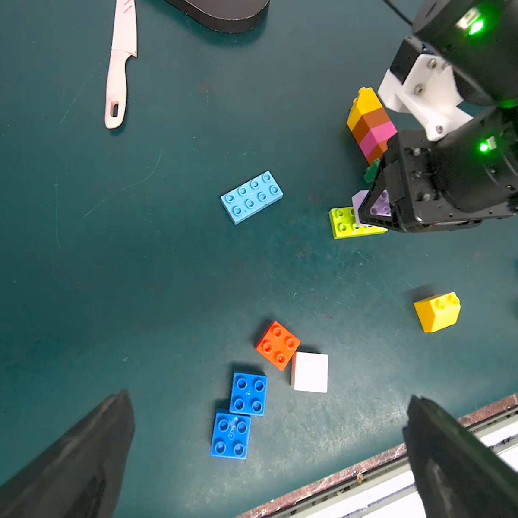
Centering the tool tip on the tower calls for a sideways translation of 12 cm right.
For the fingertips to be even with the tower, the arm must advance 30 cm.
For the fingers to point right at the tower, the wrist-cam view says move up.
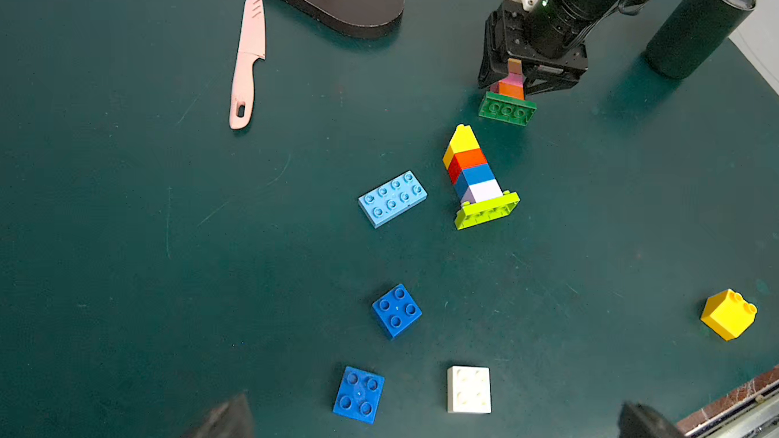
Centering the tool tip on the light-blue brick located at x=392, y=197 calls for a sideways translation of 4 cm left.
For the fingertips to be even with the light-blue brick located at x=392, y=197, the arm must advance 29 cm.
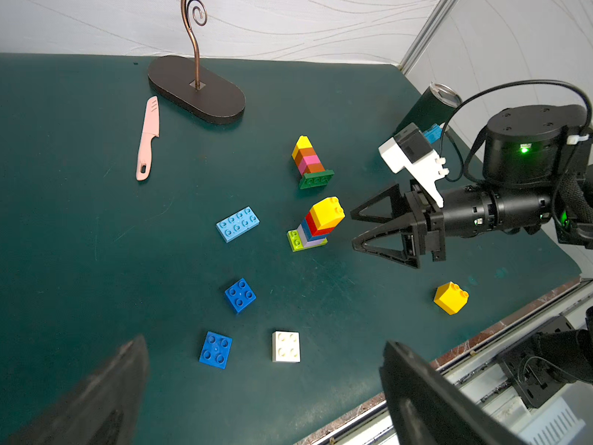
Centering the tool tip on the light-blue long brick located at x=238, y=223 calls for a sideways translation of 4 cm left.
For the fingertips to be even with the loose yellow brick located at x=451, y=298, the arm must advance 24 cm.
